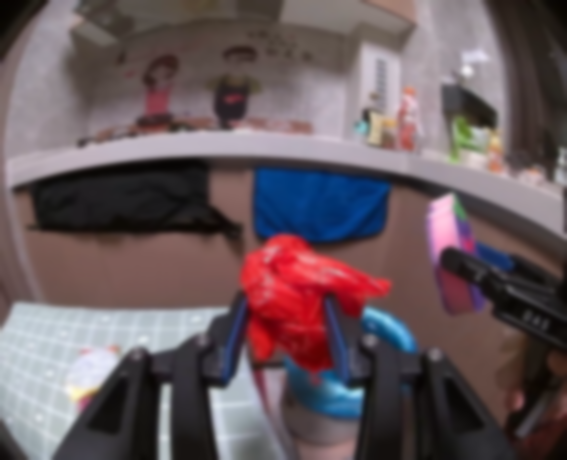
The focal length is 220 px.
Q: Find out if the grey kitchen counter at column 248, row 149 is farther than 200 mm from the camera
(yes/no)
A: Yes
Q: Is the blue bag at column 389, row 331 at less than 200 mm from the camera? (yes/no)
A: No
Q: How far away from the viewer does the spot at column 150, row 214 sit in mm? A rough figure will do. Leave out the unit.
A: 467
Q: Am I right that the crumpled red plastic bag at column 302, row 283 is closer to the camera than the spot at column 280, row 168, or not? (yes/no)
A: Yes
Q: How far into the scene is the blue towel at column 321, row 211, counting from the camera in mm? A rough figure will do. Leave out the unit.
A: 528
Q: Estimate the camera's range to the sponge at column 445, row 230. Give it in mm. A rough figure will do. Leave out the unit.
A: 142
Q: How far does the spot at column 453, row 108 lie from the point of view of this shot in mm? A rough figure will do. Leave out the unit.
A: 515
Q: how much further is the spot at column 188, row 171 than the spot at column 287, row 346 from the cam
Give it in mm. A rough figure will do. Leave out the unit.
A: 345
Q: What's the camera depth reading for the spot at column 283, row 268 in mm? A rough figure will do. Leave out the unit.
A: 120
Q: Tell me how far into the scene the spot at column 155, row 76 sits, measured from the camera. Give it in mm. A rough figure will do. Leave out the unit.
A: 776
